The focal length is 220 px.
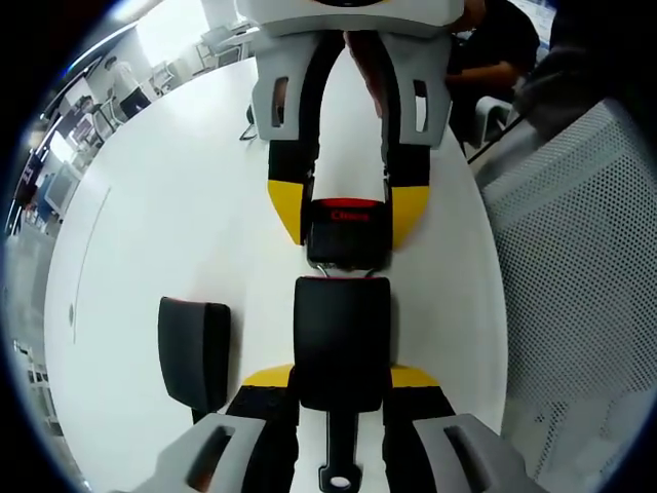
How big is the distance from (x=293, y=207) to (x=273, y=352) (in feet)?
0.30

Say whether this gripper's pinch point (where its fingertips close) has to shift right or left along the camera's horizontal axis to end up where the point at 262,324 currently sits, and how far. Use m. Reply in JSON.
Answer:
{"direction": "left", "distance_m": 0.053}

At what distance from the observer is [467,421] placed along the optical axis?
0.05 meters

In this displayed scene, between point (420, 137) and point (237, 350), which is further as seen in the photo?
point (237, 350)

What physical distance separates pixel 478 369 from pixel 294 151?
182 mm

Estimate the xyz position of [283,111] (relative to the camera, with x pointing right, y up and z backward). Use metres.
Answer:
(-0.028, 0.078, -0.092)

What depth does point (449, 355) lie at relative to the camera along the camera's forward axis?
0.12 meters

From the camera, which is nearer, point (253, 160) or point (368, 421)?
point (368, 421)

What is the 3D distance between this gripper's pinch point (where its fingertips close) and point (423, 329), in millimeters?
56

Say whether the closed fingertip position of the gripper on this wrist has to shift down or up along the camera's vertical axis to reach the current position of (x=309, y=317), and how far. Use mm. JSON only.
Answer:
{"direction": "up", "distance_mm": 30}

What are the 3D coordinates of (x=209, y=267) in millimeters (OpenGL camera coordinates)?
(-98, -5, -147)

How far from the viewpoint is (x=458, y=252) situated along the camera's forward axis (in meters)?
0.14

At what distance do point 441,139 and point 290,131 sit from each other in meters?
0.08

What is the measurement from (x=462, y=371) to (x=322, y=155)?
0.20 metres

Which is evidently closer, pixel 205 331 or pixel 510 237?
pixel 205 331

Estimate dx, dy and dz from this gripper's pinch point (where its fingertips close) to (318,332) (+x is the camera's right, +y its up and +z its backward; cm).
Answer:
(-1.3, 2.4, 1.3)

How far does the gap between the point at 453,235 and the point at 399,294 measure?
0.211 feet

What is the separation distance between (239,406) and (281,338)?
6.9cm

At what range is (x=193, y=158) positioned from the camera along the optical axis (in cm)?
19.1

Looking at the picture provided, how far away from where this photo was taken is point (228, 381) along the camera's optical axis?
0.392ft

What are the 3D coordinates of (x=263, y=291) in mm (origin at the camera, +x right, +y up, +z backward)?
(-50, -20, -140)

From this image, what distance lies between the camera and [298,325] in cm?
10.5

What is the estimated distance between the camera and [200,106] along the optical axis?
242 mm

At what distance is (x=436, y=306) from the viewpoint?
133mm

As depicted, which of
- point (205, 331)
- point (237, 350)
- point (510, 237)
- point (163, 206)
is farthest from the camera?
point (163, 206)

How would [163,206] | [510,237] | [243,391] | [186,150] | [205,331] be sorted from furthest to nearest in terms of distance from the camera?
[186,150]
[163,206]
[510,237]
[205,331]
[243,391]

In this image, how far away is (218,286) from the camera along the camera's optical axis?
14.2 centimetres
